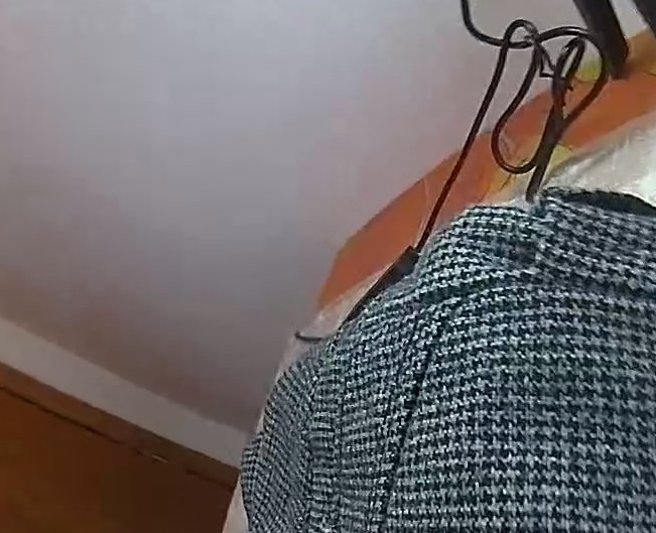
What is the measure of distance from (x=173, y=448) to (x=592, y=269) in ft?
5.177

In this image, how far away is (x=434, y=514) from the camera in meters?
0.104

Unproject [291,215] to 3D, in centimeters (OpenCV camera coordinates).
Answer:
(-3.4, -4.7, 56.7)

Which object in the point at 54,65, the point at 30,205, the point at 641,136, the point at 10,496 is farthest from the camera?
the point at 10,496

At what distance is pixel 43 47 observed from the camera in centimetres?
46.9

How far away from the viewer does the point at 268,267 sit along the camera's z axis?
68.2cm

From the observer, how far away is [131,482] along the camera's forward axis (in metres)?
1.428

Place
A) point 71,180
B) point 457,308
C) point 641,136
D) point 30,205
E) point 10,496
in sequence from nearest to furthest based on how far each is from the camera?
point 457,308 < point 641,136 < point 71,180 < point 30,205 < point 10,496

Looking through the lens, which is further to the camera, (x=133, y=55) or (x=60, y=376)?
(x=60, y=376)

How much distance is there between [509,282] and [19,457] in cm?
146.8

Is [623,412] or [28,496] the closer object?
[623,412]

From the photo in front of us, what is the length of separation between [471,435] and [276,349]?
2.743 feet

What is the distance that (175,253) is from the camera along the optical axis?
744 millimetres

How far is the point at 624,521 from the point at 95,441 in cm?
154.0

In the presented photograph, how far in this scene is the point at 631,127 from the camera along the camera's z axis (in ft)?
0.689

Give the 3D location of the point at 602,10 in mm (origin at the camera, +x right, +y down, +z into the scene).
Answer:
(104, -115, 230)

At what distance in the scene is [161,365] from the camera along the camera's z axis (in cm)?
127.1

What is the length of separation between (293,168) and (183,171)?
13.0 centimetres

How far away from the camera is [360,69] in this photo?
375 millimetres

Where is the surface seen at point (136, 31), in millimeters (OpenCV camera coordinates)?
(-147, -174, 418)

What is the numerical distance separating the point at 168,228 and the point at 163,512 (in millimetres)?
996

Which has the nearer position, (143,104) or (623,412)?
(623,412)

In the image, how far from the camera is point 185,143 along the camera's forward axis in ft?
1.735
